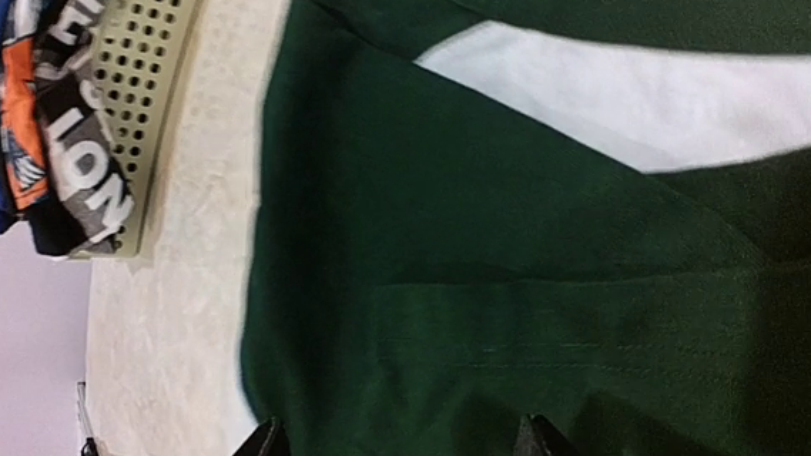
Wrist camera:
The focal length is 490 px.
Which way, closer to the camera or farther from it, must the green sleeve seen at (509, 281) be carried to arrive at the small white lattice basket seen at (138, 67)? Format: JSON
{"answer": "farther"}

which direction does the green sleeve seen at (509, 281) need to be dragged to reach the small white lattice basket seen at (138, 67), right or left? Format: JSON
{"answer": "left"}

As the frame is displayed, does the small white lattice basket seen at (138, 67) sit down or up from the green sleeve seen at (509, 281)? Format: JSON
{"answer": "up"}

